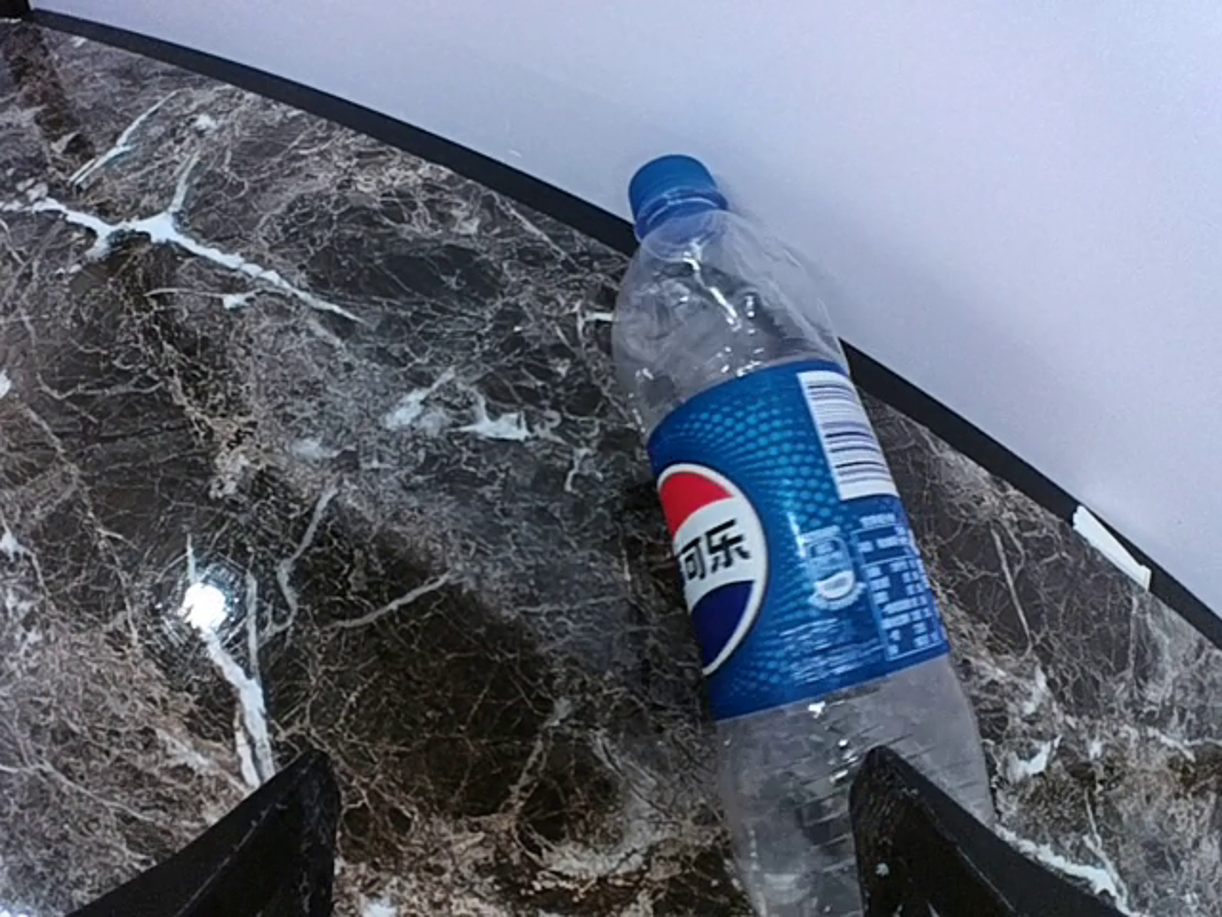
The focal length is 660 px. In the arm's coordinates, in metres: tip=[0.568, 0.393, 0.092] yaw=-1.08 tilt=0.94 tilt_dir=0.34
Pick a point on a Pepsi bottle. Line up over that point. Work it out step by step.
Pepsi bottle: at (821, 635)
Where the gripper would land: (540, 784)
Error right in the image: about 0.048 m
Error up in the image: about 0.029 m
Image right, in the arm's axes = (cos(yaw), sin(yaw)) = (cos(-1.08), sin(-1.08)) = (0.471, -0.882)
Image up, in the arm's axes = (-sin(yaw), cos(yaw)) = (0.882, 0.471)
Move = error right * image right + error up * image up = 0.048 * (0.471, -0.882) + 0.029 * (0.882, 0.471) = (0.048, -0.029) m
Goal = tip + move = (0.568, 0.393) + (0.048, -0.029) = (0.616, 0.364) m
Distance to move = sqrt(0.048^2 + (-0.029)^2) = 0.056 m
Lined up to begin with (within 0.02 m)? 0.056 >= 0.02, so no
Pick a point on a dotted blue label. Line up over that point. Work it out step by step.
Dotted blue label: at (808, 597)
Where the gripper would land: (540, 784)
Error right in the image: about 0.047 m
Error up in the image: about 0.036 m
Image right, in the arm's axes = (cos(yaw), sin(yaw)) = (cos(-1.08), sin(-1.08)) = (0.471, -0.882)
Image up, in the arm's axes = (-sin(yaw), cos(yaw)) = (0.882, 0.471)
Move = error right * image right + error up * image up = 0.047 * (0.471, -0.882) + 0.036 * (0.882, 0.471) = (0.054, -0.024) m
Goal = tip + move = (0.568, 0.393) + (0.054, -0.024) = (0.622, 0.369) m
Distance to move = sqrt(0.054^2 + (-0.024)^2) = 0.059 m
Lined up to begin with (within 0.02 m)? 0.059 >= 0.02, so no
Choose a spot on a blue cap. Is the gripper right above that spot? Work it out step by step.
Blue cap: at (673, 186)
Where the gripper would land: (540, 784)
Error right in the image: about 0.030 m
Error up in the image: about 0.171 m
Image right, in the arm's axes = (cos(yaw), sin(yaw)) = (cos(-1.08), sin(-1.08)) = (0.471, -0.882)
Image up, in the arm's axes = (-sin(yaw), cos(yaw)) = (0.882, 0.471)
Move = error right * image right + error up * image up = 0.030 * (0.471, -0.882) + 0.171 * (0.882, 0.471) = (0.165, 0.054) m
Goal = tip + move = (0.568, 0.393) + (0.165, 0.054) = (0.733, 0.447) m
Distance to move = sqrt(0.165^2 + 0.054^2) = 0.174 m
Lined up (within 0.02 m)? 0.174 >= 0.02, so no
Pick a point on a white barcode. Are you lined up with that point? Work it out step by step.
White barcode: at (846, 434)
Where the gripper would land: (540, 784)
Error right in the image: about 0.059 m
Error up in the image: about 0.073 m
Image right, in the arm's axes = (cos(yaw), sin(yaw)) = (cos(-1.08), sin(-1.08)) = (0.471, -0.882)
Image up, in the arm's axes = (-sin(yaw), cos(yaw)) = (0.882, 0.471)
Move = error right * image right + error up * image up = 0.059 * (0.471, -0.882) + 0.073 * (0.882, 0.471) = (0.092, -0.018) m
Goal = tip + move = (0.568, 0.393) + (0.092, -0.018) = (0.660, 0.375) m
Distance to move = sqrt(0.092^2 + (-0.018)^2) = 0.094 m
Lined up (within 0.02 m)? 0.094 >= 0.02, so no
